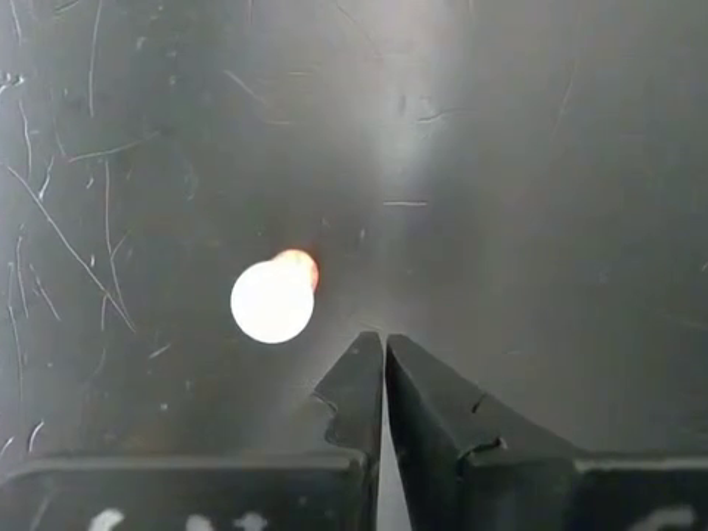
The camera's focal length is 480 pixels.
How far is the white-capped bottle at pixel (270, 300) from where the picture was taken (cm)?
The white-capped bottle at pixel (270, 300) sits about 16 cm away.
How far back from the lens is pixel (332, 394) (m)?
Roughly 0.07 m.
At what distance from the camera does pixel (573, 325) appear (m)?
0.23 m, roughly.
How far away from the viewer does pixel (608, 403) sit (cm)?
Somewhere near 23 cm.
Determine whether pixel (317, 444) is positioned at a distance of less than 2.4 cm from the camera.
no
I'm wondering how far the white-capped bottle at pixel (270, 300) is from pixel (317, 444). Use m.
About 0.11 m apart.
